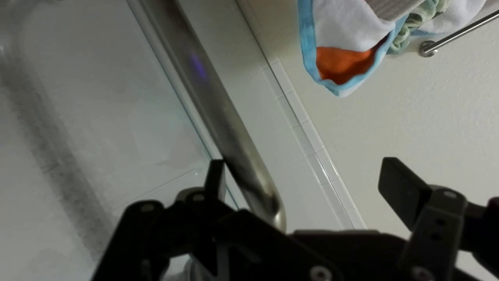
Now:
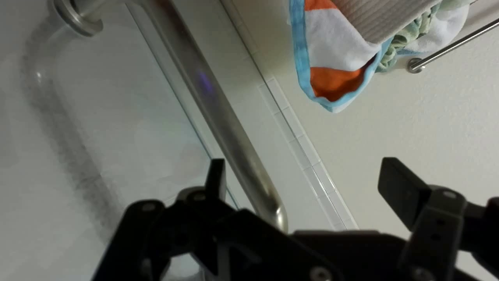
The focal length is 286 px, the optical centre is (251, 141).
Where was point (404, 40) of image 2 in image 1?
[419, 19]
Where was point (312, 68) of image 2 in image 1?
[319, 48]
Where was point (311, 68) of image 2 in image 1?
[317, 48]
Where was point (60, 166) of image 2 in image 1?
[28, 151]
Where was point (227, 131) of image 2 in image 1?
[218, 115]
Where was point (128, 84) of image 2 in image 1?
[110, 60]
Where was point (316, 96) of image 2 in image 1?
[322, 78]
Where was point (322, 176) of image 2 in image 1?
[326, 163]
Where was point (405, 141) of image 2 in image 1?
[412, 128]
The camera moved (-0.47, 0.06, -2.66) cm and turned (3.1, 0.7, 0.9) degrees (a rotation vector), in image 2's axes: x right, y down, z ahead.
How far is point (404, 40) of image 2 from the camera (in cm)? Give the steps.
Same point in image 1: (419, 19)
Lens distortion: small
Without the rotation = (419, 19) rotated by (-3.1, -0.7, -0.9) degrees = (409, 35)
Shift in x = 409 - 404 = 5 px, too small to triangulate
Estimated depth ≈ 54.4 cm
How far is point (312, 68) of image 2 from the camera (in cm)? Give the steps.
Same point in image 1: (319, 48)
Lens distortion: small
Without the rotation = (319, 48) rotated by (-3.1, -0.7, -0.9) degrees = (313, 64)
Shift in y = 64 - 68 = -4 px, too small to triangulate
Estimated depth ≈ 48.1 cm
